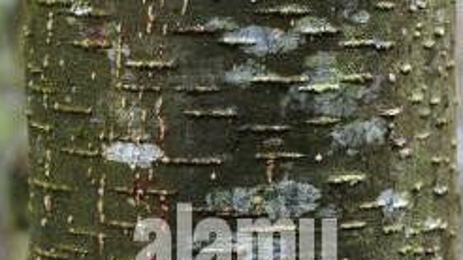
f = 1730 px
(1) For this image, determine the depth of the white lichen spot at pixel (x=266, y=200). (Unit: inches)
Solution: Roughly 30.4 inches.
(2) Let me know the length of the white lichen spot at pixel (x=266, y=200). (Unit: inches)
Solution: Roughly 2.0 inches.
